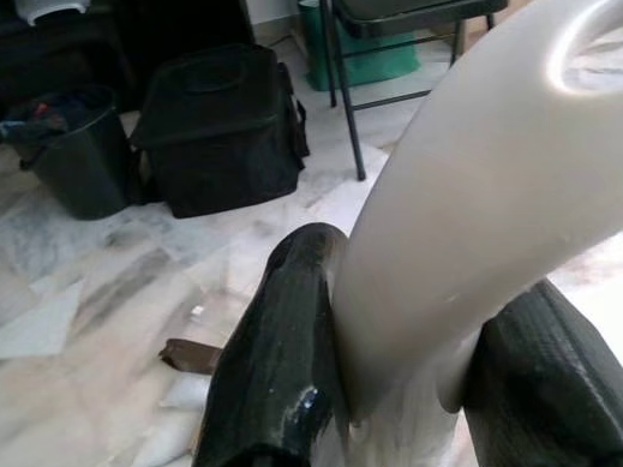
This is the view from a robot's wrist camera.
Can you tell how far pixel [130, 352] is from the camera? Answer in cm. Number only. 100.7
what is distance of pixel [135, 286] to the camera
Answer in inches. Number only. 45.1
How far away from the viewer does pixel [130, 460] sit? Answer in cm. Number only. 85.0
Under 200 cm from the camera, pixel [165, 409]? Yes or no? yes
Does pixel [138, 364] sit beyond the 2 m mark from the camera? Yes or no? no
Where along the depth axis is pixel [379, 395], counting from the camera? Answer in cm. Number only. 6.6
